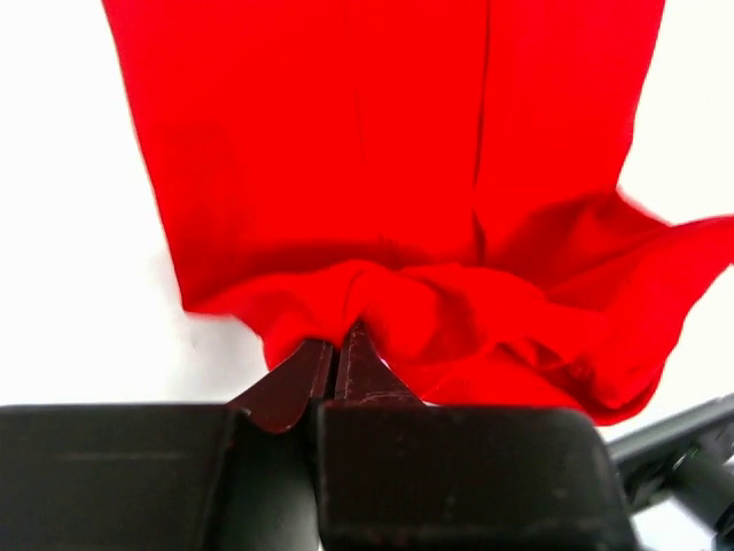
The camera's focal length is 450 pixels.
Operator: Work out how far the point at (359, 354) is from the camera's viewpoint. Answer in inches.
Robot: 4.3 in.
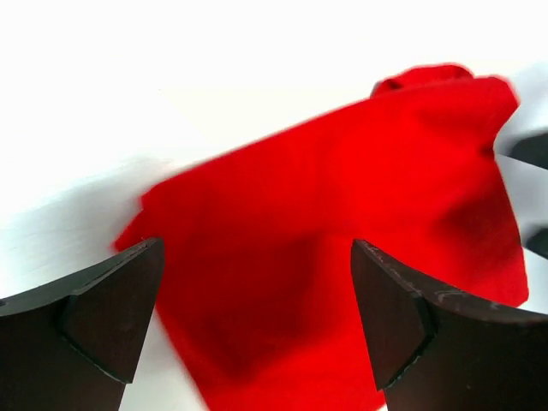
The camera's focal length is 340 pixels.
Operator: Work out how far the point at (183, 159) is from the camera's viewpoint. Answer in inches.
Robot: 7.6 in.
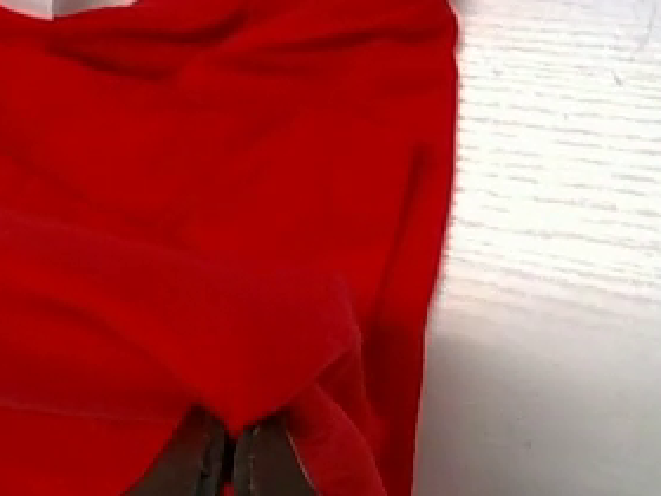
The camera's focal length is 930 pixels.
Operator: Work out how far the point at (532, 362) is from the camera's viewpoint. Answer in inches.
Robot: 10.9 in.
